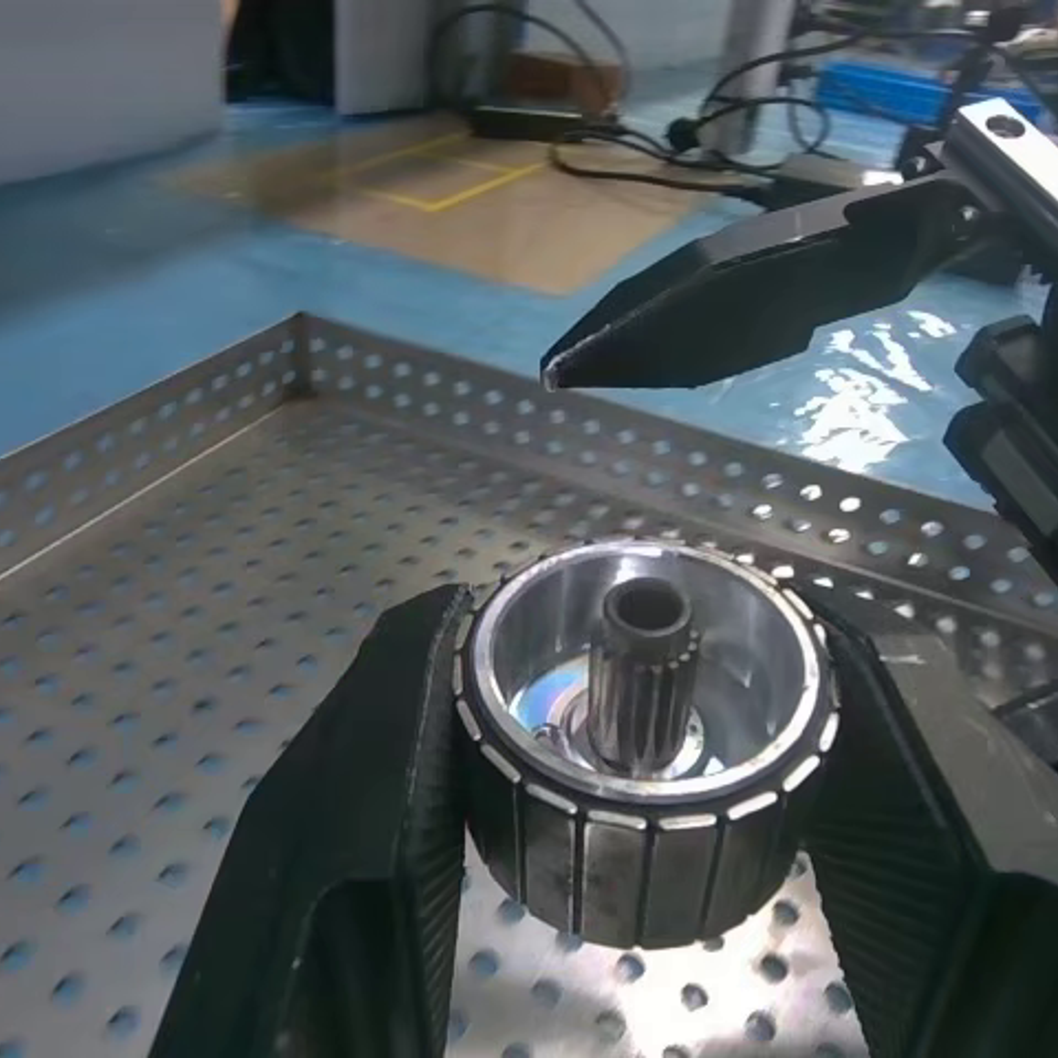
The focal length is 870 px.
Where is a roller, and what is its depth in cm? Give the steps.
Position in the image: (644, 746)
Edge pixels: (646, 541), (646, 946)
Apparent span = 946 - 541 = 405 px
Real span: about 4.1 cm
Depth = focal length * real span / apparent span = 870 * 4.1 / 405 = 8.8 cm
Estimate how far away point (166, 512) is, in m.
0.315
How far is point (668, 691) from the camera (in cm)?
8.0
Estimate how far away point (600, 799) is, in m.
0.072
